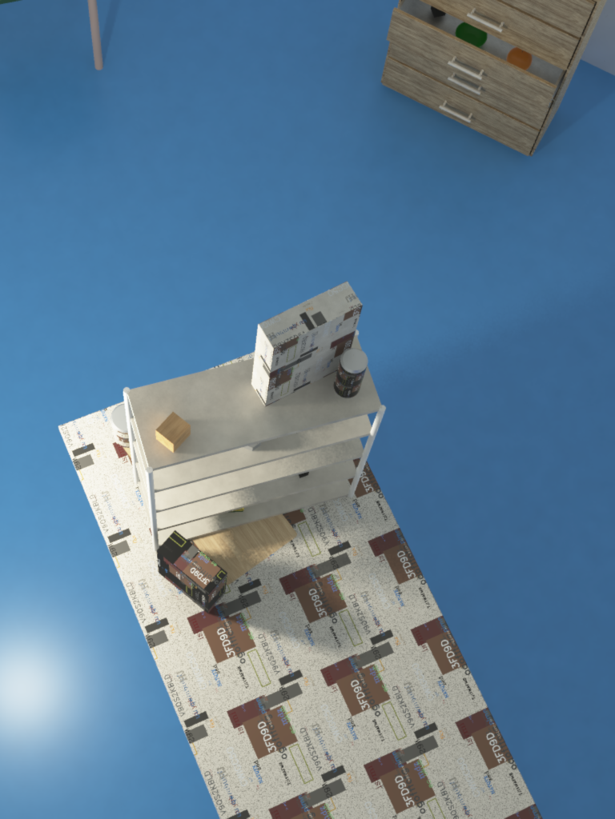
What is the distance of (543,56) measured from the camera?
4.080 m

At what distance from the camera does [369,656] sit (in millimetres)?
2999

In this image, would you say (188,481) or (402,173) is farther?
(402,173)

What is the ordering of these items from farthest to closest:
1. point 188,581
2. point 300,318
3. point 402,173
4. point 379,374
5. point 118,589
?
1. point 402,173
2. point 379,374
3. point 118,589
4. point 188,581
5. point 300,318

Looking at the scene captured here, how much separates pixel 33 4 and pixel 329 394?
2.632 metres

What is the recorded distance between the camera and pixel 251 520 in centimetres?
308.1

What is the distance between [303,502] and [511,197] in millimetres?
1811

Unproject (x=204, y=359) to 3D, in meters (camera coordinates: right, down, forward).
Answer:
(-0.326, -0.159, 4.166)

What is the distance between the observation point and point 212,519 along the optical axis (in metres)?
3.074

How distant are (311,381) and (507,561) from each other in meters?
1.601

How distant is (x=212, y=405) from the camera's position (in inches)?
101.86

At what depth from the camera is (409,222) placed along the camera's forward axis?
441.2 cm

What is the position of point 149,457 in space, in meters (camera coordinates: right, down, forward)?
(-0.305, 0.092, 2.537)

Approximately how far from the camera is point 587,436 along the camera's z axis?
4177mm

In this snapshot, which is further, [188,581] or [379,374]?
[379,374]

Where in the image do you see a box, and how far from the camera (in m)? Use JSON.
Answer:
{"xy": [304, 342], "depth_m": 2.394}

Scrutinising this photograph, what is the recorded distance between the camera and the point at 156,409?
2.574m

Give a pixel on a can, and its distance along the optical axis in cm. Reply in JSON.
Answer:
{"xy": [350, 373], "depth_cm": 249.8}

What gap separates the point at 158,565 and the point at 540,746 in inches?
57.28
